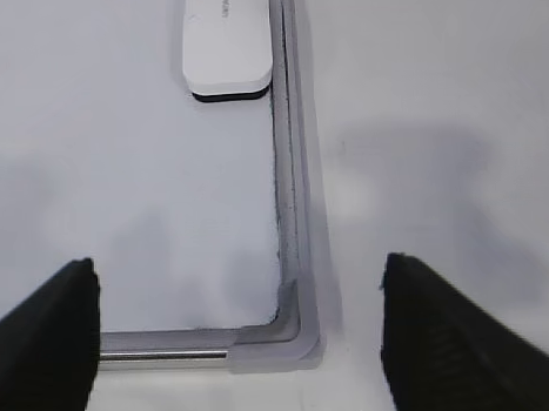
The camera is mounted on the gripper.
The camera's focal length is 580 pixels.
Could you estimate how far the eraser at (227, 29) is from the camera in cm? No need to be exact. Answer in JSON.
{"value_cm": 39}
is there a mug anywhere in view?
No, there's no mug in view.
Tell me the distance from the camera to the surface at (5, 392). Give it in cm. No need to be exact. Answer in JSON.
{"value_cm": 8}
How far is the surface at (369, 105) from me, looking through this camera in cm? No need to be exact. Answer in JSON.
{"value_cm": 40}
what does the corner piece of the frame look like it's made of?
It looks like grey plastic.
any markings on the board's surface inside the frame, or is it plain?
plain, no writing
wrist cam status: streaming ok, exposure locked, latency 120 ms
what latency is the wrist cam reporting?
120 ms
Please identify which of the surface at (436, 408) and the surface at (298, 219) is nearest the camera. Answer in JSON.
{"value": "surface at (436, 408)"}
